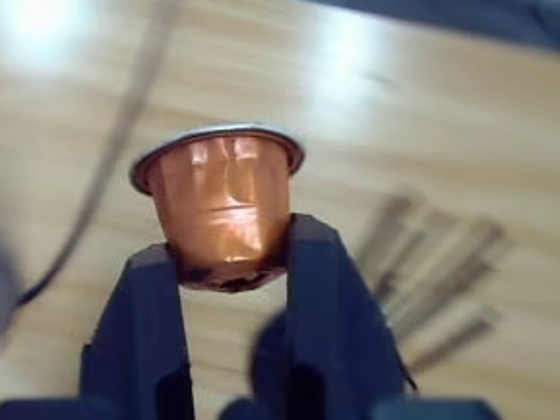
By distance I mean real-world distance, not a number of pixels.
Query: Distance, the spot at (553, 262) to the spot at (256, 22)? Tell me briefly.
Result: I'd say 0.332 metres.
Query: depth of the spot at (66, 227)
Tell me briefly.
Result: That's 0.416 metres.
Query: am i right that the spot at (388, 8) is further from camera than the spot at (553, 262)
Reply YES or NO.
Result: YES
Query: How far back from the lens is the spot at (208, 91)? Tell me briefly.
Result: Depth: 0.501 metres.
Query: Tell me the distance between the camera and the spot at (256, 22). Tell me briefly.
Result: About 0.550 metres.
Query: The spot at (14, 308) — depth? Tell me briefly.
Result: Looks like 0.367 metres.
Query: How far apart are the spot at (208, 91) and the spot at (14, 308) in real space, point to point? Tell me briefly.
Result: Roughly 0.242 metres in a straight line.
